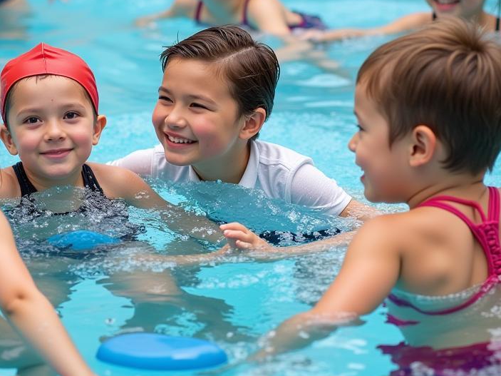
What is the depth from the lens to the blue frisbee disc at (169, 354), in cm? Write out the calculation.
Opposite edges: (97, 349), (227, 356)
True span across the line of sight ≈ 33.6 cm
Span in pixels = √((227 - 97)² + (356 - 349)²) = 130 px
Focal length ≈ 1090 px
Depth = focal length · true span / span in pixels = 1090 · 33.6 / 130 = 281.7 cm
